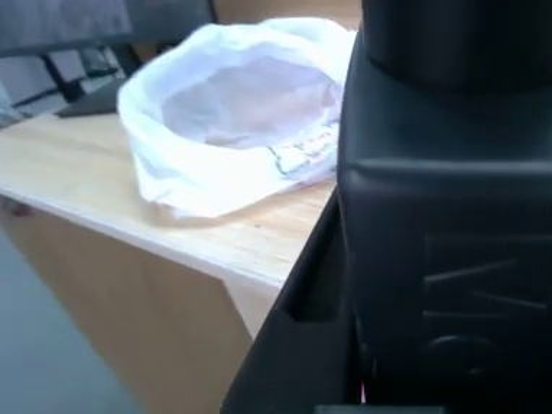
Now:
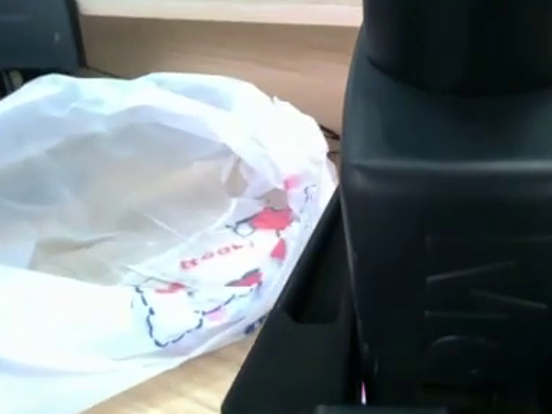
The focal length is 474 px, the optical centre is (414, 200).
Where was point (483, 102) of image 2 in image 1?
on the gripper
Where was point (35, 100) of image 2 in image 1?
[199, 43]
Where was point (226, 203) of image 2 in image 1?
[321, 111]
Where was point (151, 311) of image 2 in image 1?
[278, 157]
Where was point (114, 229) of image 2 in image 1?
[250, 132]
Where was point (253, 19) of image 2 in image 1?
out of view
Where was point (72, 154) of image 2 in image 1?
[221, 80]
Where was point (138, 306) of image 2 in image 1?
[271, 157]
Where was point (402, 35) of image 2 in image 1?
on the gripper
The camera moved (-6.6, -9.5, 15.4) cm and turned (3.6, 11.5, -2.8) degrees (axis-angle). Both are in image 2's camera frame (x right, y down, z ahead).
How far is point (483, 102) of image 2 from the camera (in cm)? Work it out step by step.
Match in image 1: it moves with the camera, so can't triangulate
Estimated depth ≈ 6.1 cm
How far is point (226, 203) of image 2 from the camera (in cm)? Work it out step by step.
Match in image 1: (321, 111)
Lens distortion: small
Without the rotation = (321, 111) rotated by (-3.6, -11.5, 2.8) degrees = (222, 130)
Disparity in y = 130 - 203 = -73 px
Pixels from centre = 130 - 200 = -70 px
Depth = (focal length * move down - pixels from centre * move ahead) / disparity = (474 * (-9.5) - (-70) * 15.4) / (-73) = (-4503 - (-1078)) / (-73) = -3425 / (-73) = 46.9 cm
